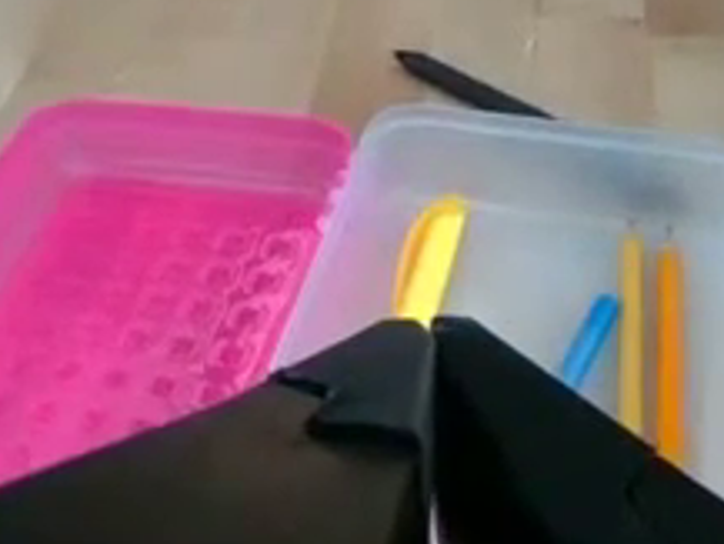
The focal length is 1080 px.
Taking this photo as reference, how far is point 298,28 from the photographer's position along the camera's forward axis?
1.630 feet

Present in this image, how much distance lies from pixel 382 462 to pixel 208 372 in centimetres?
28.6

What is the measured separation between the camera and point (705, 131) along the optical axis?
417 millimetres

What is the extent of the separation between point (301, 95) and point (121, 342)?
14.7cm

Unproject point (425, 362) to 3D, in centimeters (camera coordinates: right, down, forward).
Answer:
(0.5, 0.8, 9.5)

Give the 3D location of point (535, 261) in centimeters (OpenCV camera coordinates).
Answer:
(5.8, -0.4, 37.2)

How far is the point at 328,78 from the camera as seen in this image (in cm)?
46.6

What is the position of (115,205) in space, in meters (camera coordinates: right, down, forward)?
(-0.096, -0.026, 0.414)

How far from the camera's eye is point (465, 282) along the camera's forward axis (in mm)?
368

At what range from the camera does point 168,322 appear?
0.370 metres

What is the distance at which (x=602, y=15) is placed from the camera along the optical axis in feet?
1.572

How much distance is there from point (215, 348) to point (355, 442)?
287 millimetres

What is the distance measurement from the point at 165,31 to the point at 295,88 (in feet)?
0.281

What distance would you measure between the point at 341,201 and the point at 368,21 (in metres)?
0.169

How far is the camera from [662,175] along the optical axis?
36.7 cm

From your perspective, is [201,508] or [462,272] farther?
[462,272]

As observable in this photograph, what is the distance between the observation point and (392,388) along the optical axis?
0.087 m

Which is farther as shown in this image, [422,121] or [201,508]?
[422,121]

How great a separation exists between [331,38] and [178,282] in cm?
16.0

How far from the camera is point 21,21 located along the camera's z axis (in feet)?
1.715

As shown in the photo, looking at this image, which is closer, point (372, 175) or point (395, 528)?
point (395, 528)
